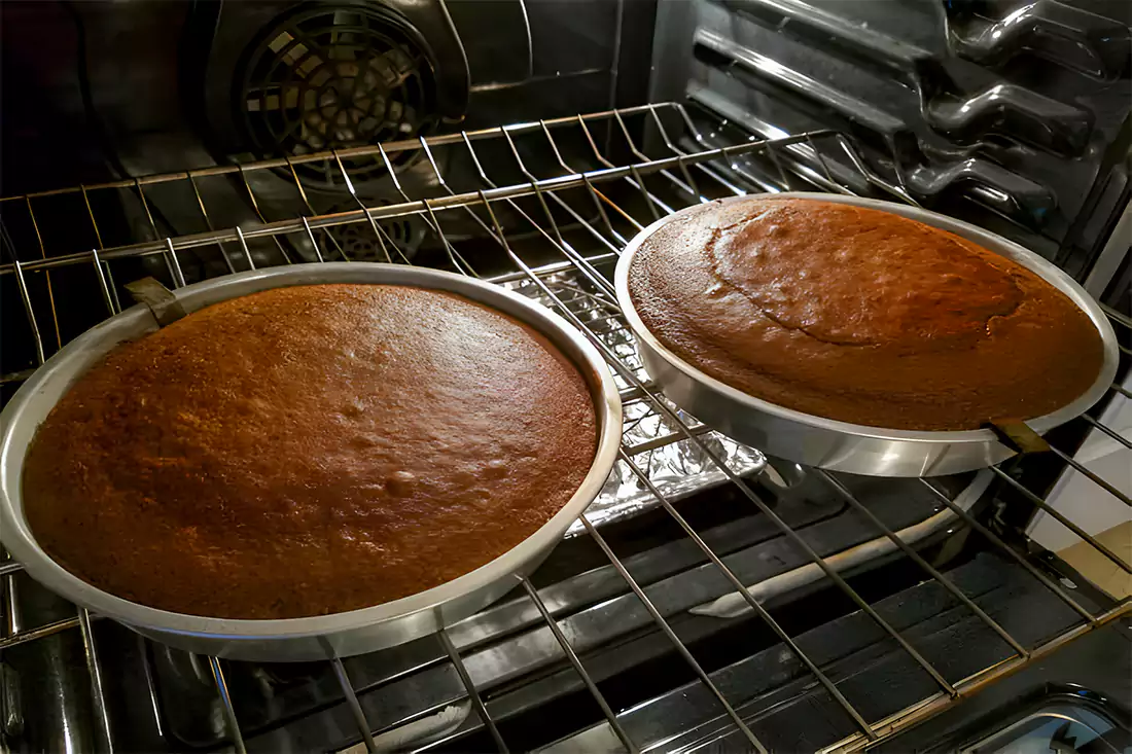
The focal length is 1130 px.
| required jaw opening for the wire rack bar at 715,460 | 0.3cm |
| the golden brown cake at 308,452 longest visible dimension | 22.1cm |
